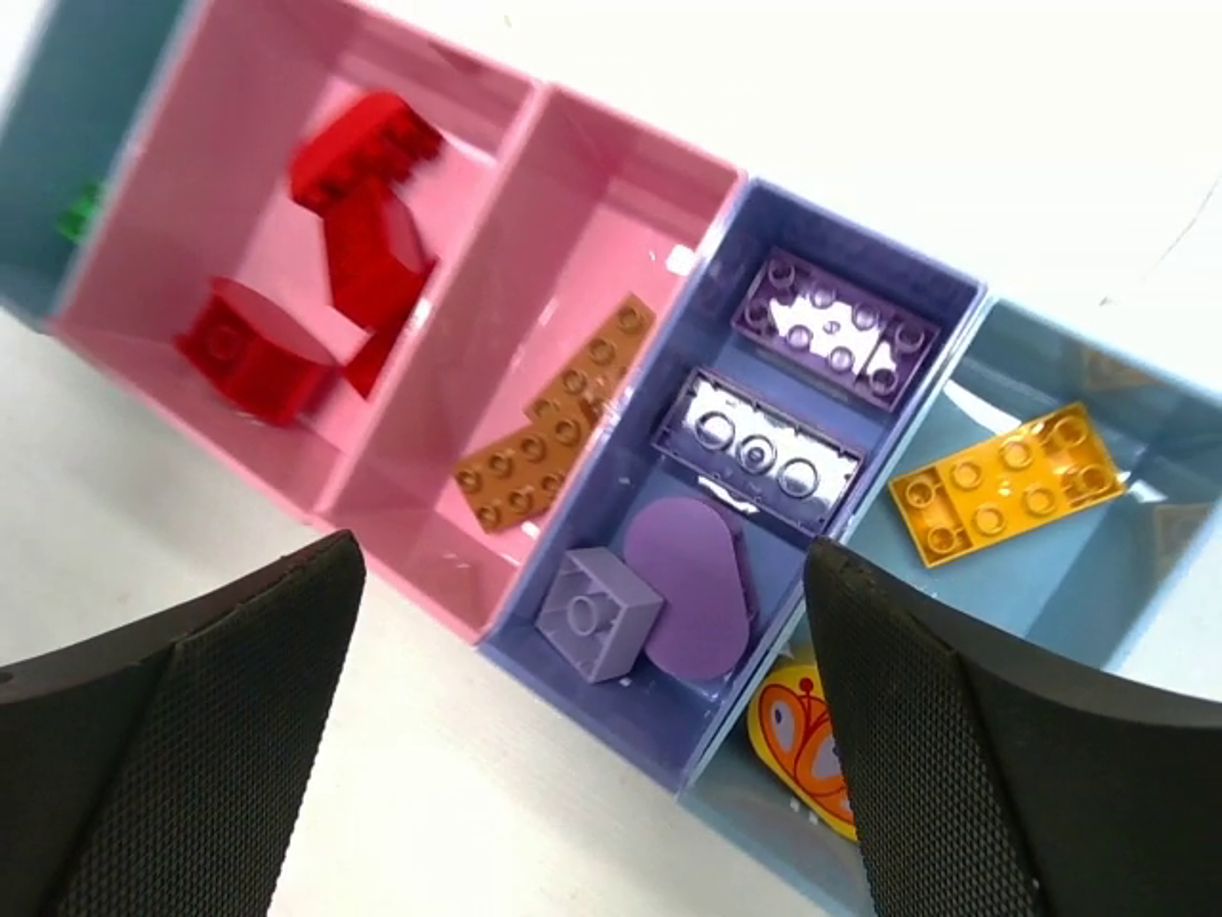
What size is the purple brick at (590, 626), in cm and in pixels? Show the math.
Actual size ≈ 3.7 cm
Opposite edges: (573, 663), (623, 562)
Apparent size = √((623 - 573)² + (663 - 562)²) = 113 px
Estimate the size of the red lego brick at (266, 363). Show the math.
Actual size ≈ 5.7 cm
Opposite edges: (203, 310), (311, 402)
Apparent size = √((311 - 203)² + (402 - 310)²) = 142 px
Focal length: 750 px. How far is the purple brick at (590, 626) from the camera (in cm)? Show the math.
Distance = focal length × actual size / apparent size = 750 × 3.7 / 113 = 24.6 cm
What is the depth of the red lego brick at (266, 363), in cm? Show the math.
Distance = focal length × actual size / apparent size = 750 × 5.7 / 142 = 30.1 cm
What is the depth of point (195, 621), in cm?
9.7
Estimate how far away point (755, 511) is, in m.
0.273
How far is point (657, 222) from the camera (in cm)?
29.5
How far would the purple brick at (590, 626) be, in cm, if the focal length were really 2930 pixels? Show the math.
Distance = focal length × actual size / apparent size = 2930 × 3.7 / 113 = 95.9 cm
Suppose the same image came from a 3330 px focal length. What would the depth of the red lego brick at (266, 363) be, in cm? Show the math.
Distance = focal length × actual size / apparent size = 3330 × 5.7 / 142 = 133.7 cm
